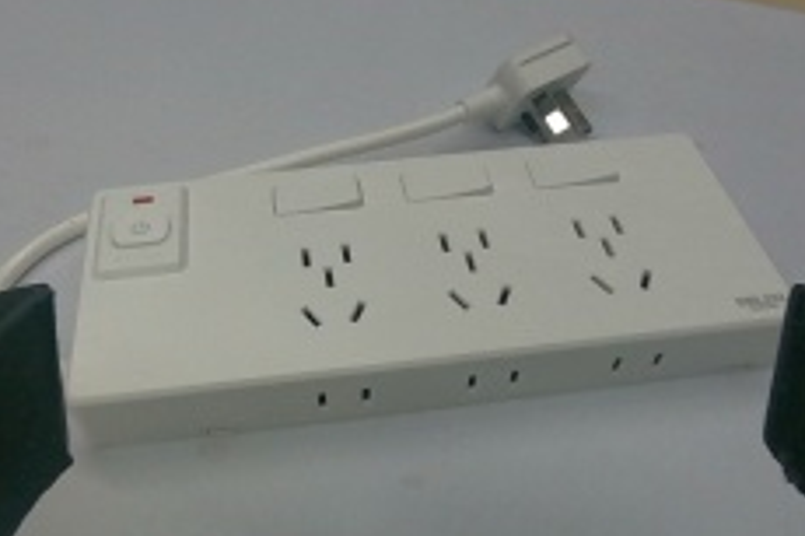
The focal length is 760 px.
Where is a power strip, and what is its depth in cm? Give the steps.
Position in the image: (425, 285)
Edge pixels: (82, 283), (727, 196)
Size in the image = √((727 - 82)² + (283 - 196)²) = 651 px
Actual size ≈ 21.1 cm
Depth = focal length × actual size / size in the image = 760 × 21.1 / 651 = 24.6 cm
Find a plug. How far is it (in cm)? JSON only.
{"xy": [540, 89], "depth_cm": 29.0}
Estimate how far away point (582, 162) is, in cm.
26.4
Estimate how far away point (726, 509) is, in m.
0.21
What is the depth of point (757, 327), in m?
0.22
